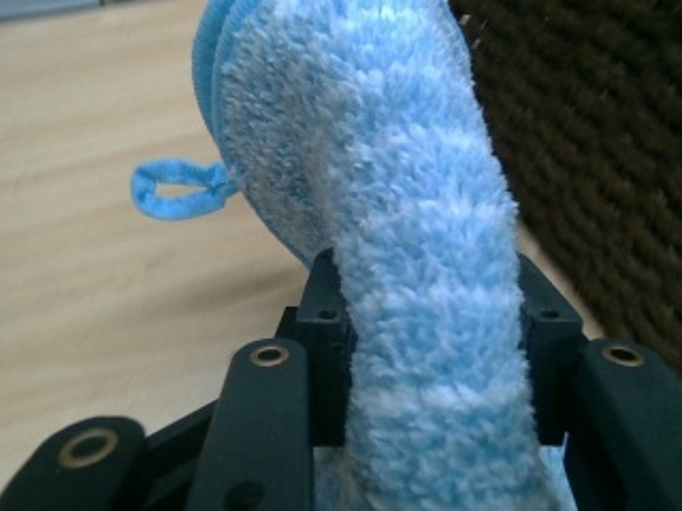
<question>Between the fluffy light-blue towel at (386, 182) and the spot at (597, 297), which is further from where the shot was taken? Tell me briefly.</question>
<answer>the spot at (597, 297)</answer>
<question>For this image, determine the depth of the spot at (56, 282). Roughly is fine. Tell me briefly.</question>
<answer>That's 20 cm.</answer>
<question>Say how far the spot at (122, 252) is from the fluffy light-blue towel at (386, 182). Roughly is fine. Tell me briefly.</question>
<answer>Around 17 cm.</answer>
